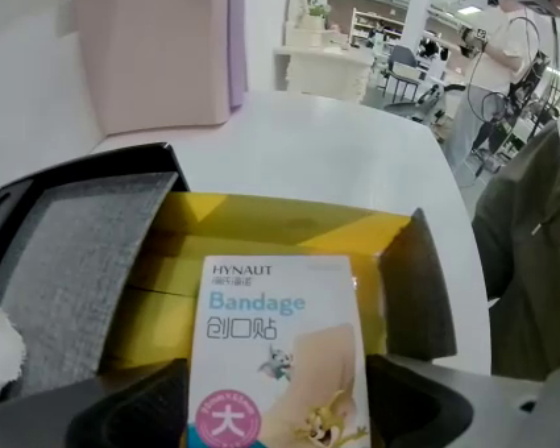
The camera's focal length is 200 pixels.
Q1. Point to any package.
A1. (x=280, y=386)

Q2. Which is further into the scene, pixel (x=305, y=249) or pixel (x=245, y=108)? Tell me briefly.
A2. It would be pixel (x=245, y=108).

Q3. Where in the image can you see the yellow container?
A3. (x=256, y=224)

Q4. Measure pixel (x=439, y=252) to pixel (x=231, y=182), straight line. Tell me briefly.
A4. ~20.5 centimeters

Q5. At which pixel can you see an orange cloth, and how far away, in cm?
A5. This image doesn't seem to have an orange cloth in it.

